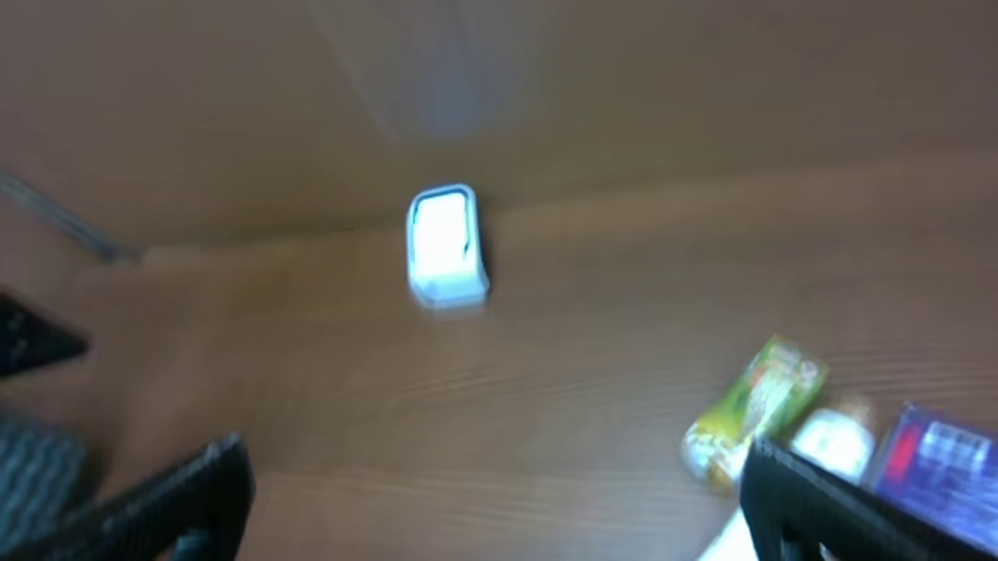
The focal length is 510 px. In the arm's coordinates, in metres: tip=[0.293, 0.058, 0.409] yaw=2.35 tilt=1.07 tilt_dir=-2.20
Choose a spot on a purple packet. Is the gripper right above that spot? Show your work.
Purple packet: pixel (937, 466)
Going straight down, the gripper lands: below the image
Gap right in the image ≈ 0.227 m
Gap up in the image ≈ 0.073 m
Image right, in the arm's axes = (cos(yaw), sin(yaw)) = (cos(2.35), sin(2.35)) = (-0.703, 0.711)
Image up, in the arm's axes = (-sin(yaw), cos(yaw)) = (-0.711, -0.703)
Move = gap right × image right + gap up × image up = 0.227 × (-0.703, 0.711) + 0.073 × (-0.711, -0.703) = (-0.211, 0.110) m
New position = tip + move = (0.293, 0.058) + (-0.211, 0.110) = (0.082, 0.168) m
Length of the move = √((-0.211)² + 0.110²) = 0.238 m
Lined up (within 0.02 m)? 0.238 ≥ 0.02, so no
